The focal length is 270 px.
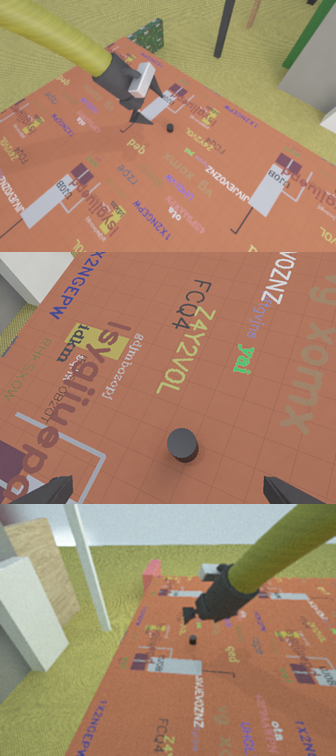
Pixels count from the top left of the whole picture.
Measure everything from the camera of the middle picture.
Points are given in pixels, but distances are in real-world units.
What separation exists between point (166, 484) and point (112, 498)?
39 mm

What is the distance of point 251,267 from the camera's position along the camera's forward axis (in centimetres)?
25.8

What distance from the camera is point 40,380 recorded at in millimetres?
244

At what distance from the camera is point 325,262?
0.246 meters

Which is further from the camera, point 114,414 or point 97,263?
point 97,263

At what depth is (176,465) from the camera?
0.629 feet

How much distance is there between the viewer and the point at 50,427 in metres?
0.222

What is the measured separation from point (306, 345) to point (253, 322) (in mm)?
45

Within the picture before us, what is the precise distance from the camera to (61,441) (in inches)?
8.44

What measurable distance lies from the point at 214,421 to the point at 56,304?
0.202 metres

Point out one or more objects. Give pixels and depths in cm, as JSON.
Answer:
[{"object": "cap", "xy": [182, 445], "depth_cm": 17.6}]

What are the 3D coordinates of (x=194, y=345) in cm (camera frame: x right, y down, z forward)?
(2.3, -2.8, 23.2)

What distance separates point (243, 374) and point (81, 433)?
0.136 m

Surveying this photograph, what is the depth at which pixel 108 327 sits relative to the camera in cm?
25.6

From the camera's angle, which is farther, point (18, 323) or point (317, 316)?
point (18, 323)

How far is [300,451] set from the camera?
182mm

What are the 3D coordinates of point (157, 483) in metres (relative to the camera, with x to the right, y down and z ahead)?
(-0.007, 0.073, 0.189)

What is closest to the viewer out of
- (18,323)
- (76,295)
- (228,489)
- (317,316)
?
(228,489)
